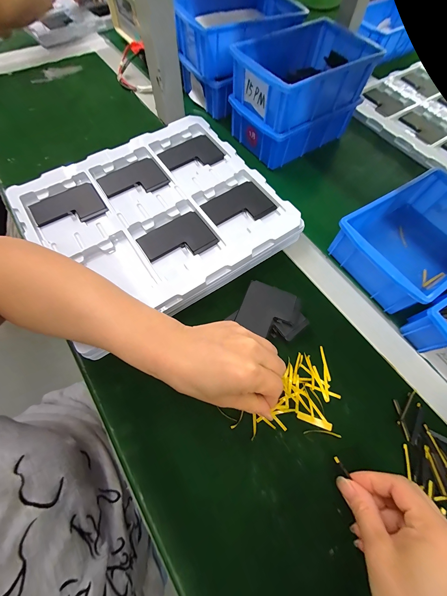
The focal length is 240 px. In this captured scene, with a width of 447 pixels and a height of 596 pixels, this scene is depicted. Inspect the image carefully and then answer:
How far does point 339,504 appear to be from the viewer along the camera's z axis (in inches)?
9.04

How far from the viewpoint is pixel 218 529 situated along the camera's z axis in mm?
218

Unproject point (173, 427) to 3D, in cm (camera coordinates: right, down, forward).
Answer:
(-5.2, 13.4, 24.9)

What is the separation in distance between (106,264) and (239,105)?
1.076 feet

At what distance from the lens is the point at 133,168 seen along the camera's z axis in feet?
1.213

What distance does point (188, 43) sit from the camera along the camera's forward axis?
0.417 meters

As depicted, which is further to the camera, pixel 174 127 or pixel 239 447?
pixel 174 127

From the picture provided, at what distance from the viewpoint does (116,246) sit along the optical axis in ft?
1.051

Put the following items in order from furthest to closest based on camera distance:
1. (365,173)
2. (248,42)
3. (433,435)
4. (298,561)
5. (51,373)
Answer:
(51,373), (365,173), (248,42), (433,435), (298,561)

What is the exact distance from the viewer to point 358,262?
0.314 metres

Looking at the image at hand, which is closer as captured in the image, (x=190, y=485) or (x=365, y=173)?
(x=190, y=485)

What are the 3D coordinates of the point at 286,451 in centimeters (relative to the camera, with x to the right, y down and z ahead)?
(6.5, 15.7, 24.7)

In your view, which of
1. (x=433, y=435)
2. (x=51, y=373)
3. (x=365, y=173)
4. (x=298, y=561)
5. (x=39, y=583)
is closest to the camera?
(x=39, y=583)

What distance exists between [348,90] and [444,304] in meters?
0.350

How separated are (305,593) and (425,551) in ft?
0.381

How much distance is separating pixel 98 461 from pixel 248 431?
0.648 feet

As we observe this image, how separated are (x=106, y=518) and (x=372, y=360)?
0.335 m

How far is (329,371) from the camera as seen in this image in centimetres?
28.0

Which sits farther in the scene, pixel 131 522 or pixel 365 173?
pixel 365 173

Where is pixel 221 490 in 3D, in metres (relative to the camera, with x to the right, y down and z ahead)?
(-0.002, 0.184, 0.230)

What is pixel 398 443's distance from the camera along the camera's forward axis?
250 mm

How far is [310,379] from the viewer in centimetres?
27.6

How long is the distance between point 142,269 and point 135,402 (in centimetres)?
15.5
